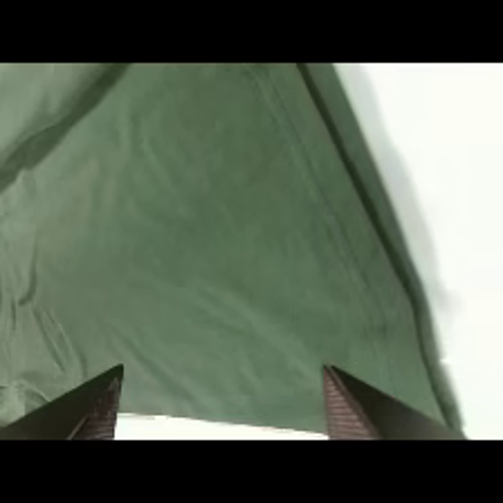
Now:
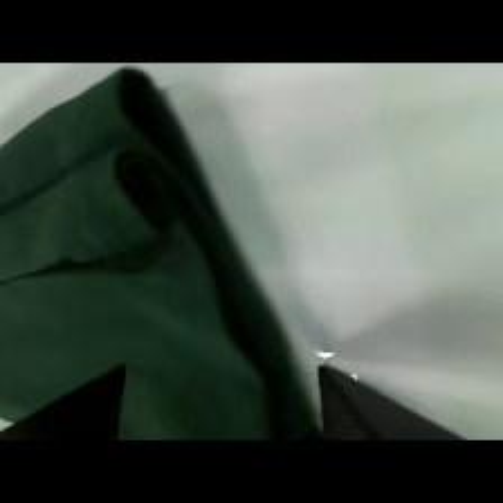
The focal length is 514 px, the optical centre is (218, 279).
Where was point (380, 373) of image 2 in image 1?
out of view
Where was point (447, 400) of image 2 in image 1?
out of view
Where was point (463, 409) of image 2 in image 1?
out of view
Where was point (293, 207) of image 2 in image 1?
out of view
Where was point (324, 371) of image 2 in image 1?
on the gripper
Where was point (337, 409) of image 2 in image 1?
on the gripper
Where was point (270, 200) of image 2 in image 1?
out of view
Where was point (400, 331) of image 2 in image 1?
out of view
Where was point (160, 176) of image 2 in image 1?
out of view
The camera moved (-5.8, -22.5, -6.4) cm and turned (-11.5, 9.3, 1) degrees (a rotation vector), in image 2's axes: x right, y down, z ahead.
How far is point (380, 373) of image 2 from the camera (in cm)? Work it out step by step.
Same point in image 1: out of view, so can't triangulate
Estimated depth ~ 15.7 cm
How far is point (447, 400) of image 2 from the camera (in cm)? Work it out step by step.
Same point in image 1: out of view, so can't triangulate
Estimated depth ~ 14.7 cm
